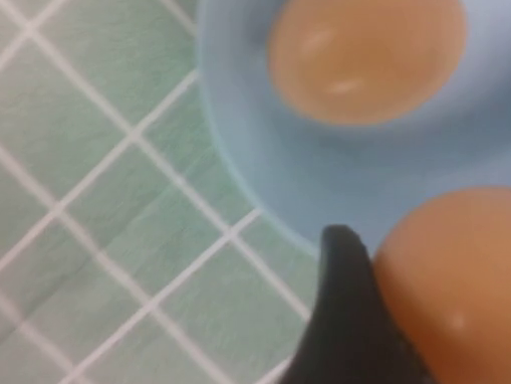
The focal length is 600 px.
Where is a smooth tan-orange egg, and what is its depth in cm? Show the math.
Location: (367, 39)
Edges: (270, 40), (464, 40)
Span in pixels = 464 − 270 = 194 px
Actual span ≈ 5.4 cm
Depth = focal length × actual span / span in pixels = 600 × 5.4 / 194 = 16.7 cm
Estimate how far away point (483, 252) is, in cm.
10.0
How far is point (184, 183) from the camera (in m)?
0.214
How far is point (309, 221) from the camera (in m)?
0.172
